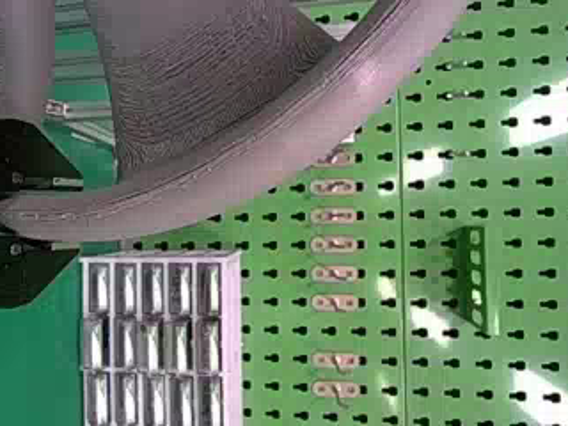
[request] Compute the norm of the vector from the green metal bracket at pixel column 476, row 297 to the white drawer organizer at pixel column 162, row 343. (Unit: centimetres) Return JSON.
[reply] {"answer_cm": 51.1}
